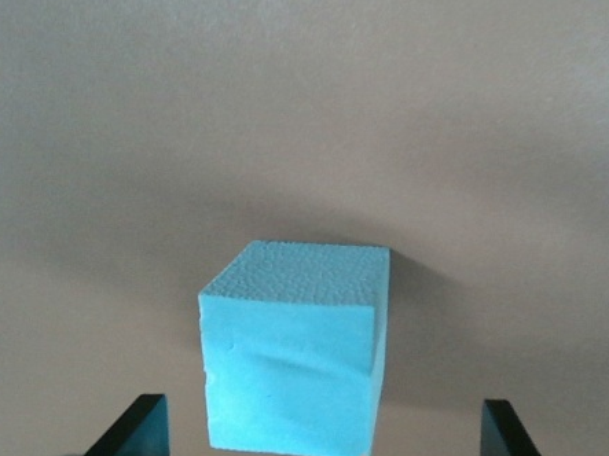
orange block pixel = Not visible
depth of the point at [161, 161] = 229 mm
